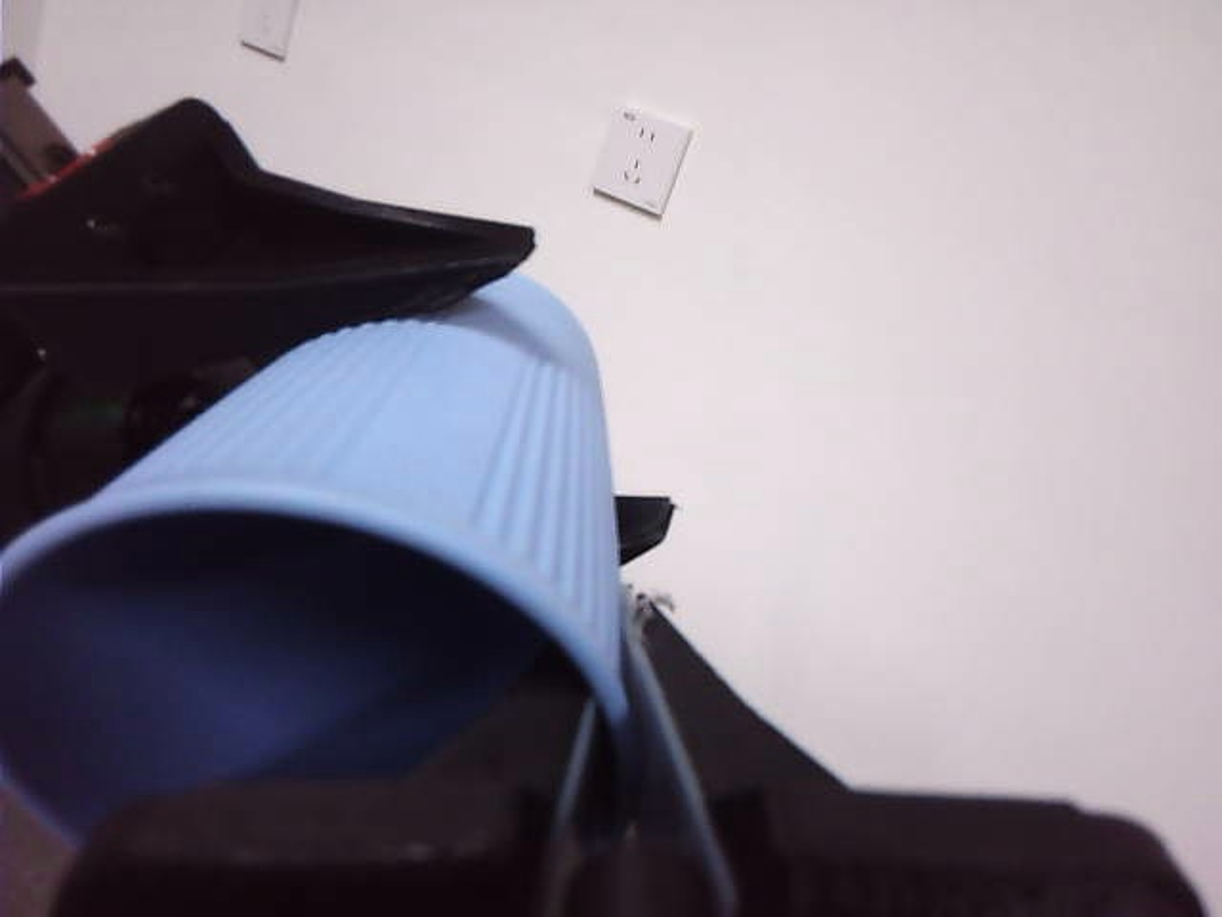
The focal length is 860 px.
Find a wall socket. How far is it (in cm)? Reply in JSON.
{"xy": [646, 144], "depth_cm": 79.7}
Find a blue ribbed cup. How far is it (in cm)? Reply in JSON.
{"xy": [308, 587], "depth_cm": 16.7}
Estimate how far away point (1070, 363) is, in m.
0.689
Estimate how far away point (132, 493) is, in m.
0.089
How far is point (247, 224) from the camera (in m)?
0.160
